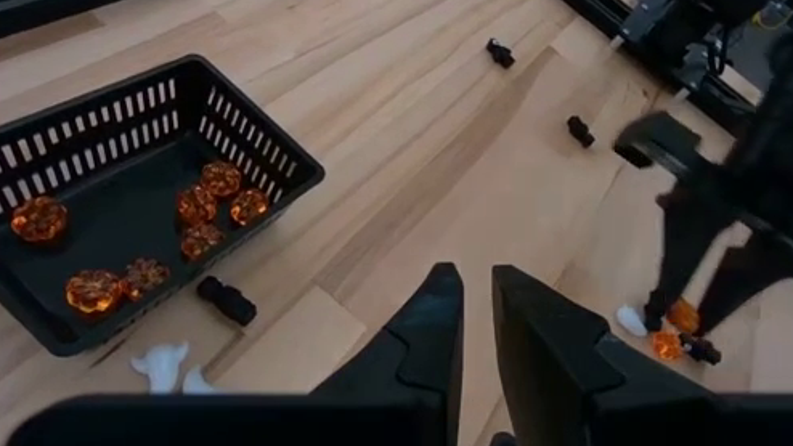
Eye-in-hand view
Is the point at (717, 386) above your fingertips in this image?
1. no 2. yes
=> 1. no
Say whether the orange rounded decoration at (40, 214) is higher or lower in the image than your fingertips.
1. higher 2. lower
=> 1. higher
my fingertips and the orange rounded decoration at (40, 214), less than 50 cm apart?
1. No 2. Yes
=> 2. Yes
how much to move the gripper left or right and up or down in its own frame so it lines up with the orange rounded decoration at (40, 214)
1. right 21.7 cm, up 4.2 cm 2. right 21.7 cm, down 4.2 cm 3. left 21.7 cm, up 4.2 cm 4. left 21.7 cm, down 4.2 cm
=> 4. left 21.7 cm, down 4.2 cm
